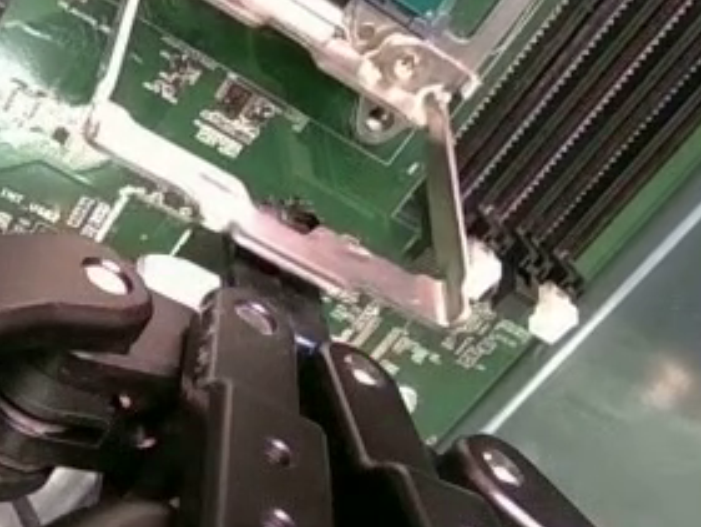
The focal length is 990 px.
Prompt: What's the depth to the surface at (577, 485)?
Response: Approximately 20.4 cm.

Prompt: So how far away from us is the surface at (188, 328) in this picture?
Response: Maybe 12.7 cm.

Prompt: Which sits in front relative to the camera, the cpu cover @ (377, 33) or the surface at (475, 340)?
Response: That would be the cpu cover @ (377, 33).

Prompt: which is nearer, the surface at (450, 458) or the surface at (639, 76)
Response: Looks like the surface at (450, 458).

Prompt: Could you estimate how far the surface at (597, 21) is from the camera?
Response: Approximately 19.4 cm.

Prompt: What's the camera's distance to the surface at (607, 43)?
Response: Looks like 19.7 cm.

